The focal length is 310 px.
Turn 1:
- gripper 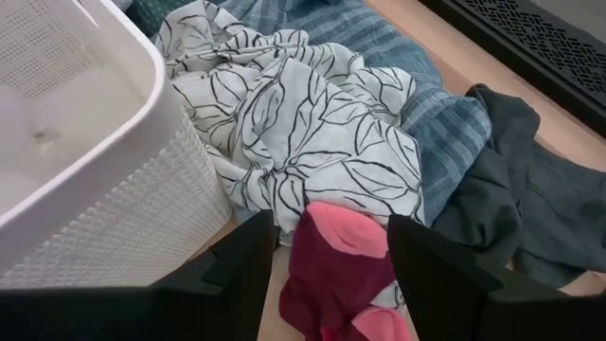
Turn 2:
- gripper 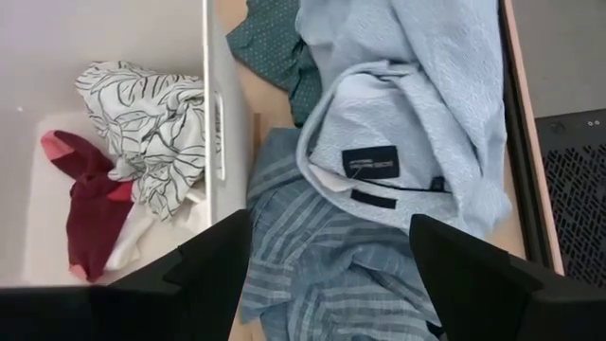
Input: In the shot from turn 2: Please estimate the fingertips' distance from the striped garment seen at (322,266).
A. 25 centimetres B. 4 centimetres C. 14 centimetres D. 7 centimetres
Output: A. 25 centimetres
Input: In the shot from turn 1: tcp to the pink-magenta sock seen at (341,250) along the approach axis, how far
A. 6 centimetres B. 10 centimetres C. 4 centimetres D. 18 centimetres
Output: A. 6 centimetres
